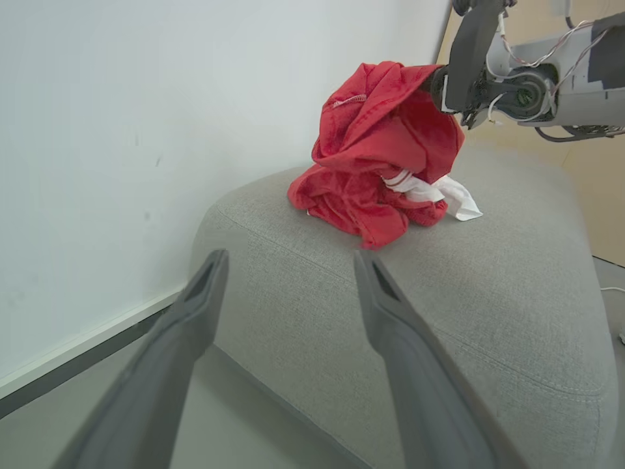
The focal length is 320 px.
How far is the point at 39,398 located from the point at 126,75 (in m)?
0.51

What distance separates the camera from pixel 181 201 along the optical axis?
570 millimetres

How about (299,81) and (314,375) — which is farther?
(299,81)

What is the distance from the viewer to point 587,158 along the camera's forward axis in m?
1.31

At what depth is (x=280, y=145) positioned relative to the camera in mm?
758

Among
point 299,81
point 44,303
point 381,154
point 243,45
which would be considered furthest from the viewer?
point 299,81

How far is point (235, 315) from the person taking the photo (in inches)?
17.13

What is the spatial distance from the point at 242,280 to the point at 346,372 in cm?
17.5

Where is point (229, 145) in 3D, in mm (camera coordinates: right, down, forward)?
(-163, -177, 620)

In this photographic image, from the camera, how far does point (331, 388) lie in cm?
37.6

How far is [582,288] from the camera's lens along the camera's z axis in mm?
393

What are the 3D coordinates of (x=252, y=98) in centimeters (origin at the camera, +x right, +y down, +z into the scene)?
(-11.8, -27.1, 62.4)

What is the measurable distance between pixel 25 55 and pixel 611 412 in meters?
0.70

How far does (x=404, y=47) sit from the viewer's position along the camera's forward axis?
1111 millimetres

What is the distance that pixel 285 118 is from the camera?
733 mm

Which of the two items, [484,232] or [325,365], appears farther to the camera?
[484,232]

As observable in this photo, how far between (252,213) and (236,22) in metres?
0.34
